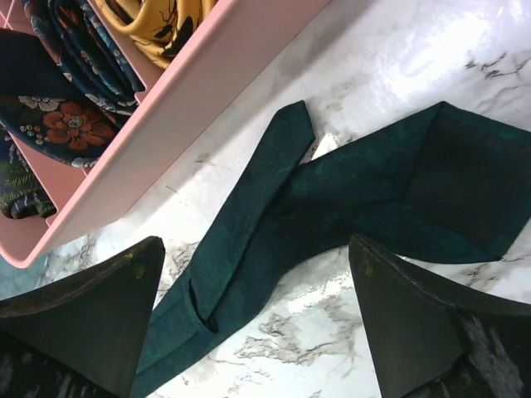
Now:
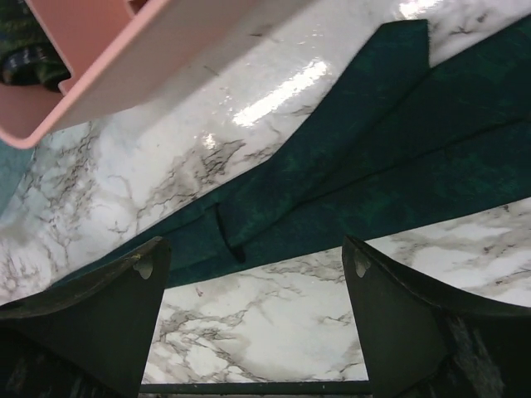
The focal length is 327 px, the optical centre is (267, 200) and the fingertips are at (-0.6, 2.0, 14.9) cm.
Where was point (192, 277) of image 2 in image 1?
[187, 361]
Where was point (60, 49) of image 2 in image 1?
[48, 193]
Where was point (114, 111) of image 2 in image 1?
[105, 224]
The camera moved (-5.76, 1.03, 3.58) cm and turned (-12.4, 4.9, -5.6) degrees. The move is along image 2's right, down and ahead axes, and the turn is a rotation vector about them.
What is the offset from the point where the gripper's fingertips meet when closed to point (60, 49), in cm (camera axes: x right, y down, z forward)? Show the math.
In image 1: (48, 193)
Lens distortion: small
With the camera's turn undone = (48, 193) rotated by (12.4, -4.9, 5.6) degrees = (1, 92)
Parallax in x = 1 - 60 = -59 px
Pixels from centre = 1 - 267 = -266 px
Depth = (focal length * move right - pixels from centre * move ahead) / parallax = (327 * (-5.76) - (-266) * 3.58) / (-59) = (-1883.52 - (-952.28)) / (-59) = -931.24 / (-59) = 15.8 cm
Right of the camera ~ -10.2 cm
Down from the camera ~ -7.4 cm
From the fingertips = (right, down, depth) - fingertips = (-10.2, -7.4, 15.8) - (-0.6, 2.0, 14.9) = (-9.6, -9.4, 0.9) cm
Is that point where the fingertips would close? no
